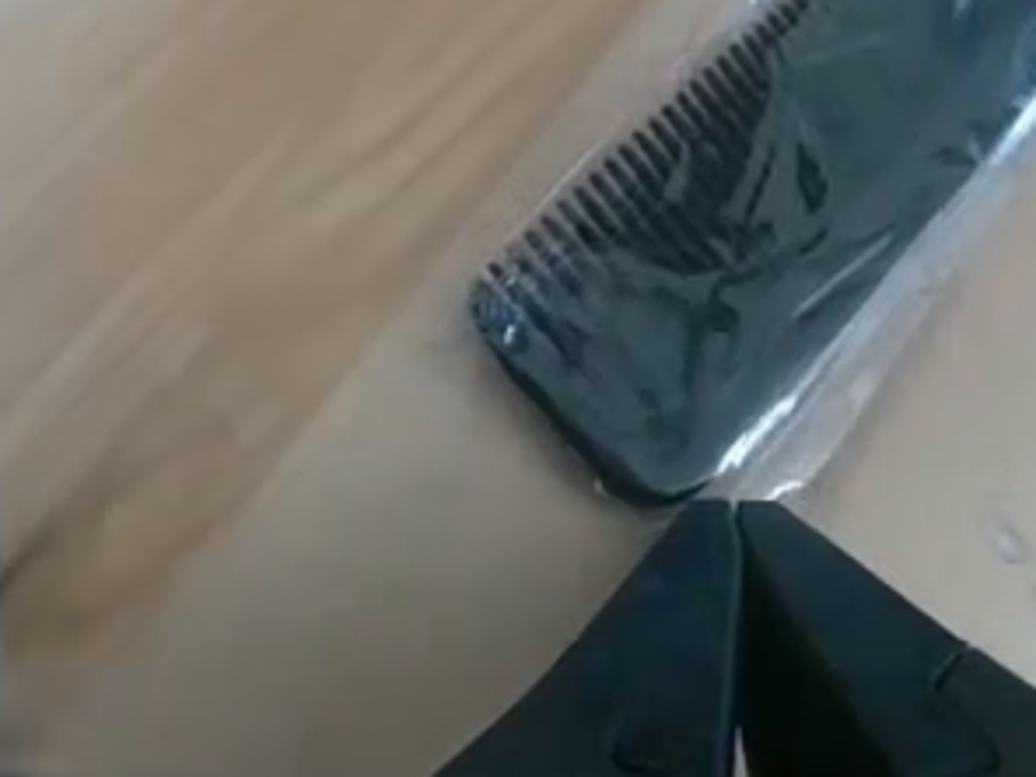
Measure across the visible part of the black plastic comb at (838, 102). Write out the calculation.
Physical size: about 3.5 cm
Edges: (744, 13), (957, 216)
Size in the image = sqrt((957 - 744)^2 + (216 - 13)^2) = 294 px
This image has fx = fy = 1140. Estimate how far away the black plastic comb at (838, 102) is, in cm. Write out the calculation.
Distance = focal length * physical size / size in the image = 1140 * 3.5 / 294 = 13.6 cm
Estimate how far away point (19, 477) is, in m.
0.100
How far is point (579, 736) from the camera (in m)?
0.062
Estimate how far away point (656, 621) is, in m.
0.078
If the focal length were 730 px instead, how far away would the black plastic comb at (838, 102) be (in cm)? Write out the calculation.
Distance = focal length * physical size / size in the image = 730 * 3.5 / 294 = 8.7 cm
